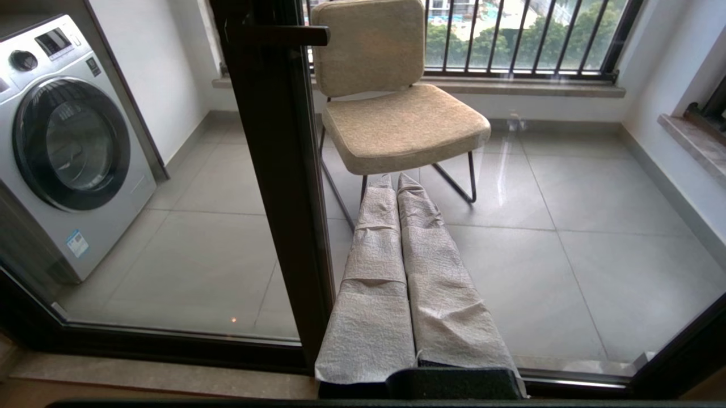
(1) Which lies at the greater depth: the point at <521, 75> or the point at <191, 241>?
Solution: point at <521, 75>
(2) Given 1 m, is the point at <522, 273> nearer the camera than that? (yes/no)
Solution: No.
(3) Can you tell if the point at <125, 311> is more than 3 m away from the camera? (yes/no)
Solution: No.
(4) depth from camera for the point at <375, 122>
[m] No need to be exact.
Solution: 1.5
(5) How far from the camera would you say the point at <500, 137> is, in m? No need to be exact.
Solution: 2.0
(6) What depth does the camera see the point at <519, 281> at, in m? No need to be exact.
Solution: 1.4
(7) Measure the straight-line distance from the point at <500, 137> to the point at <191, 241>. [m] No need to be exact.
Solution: 1.6
